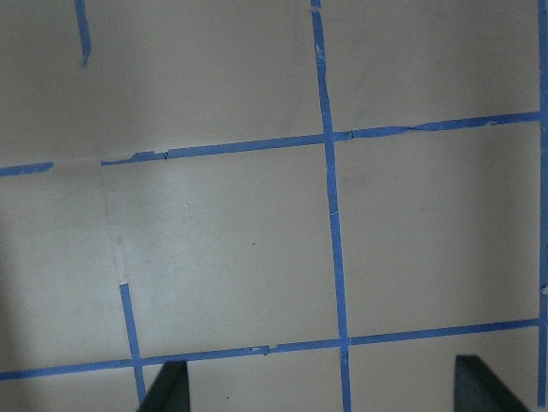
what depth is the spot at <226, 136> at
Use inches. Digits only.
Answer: 18.9
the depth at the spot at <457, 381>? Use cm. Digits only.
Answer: 14.1
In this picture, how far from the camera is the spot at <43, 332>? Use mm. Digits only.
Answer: 519
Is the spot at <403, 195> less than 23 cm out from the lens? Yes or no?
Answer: No.
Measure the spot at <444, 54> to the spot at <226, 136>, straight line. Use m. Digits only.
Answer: 0.250
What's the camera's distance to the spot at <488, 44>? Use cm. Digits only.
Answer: 46.1
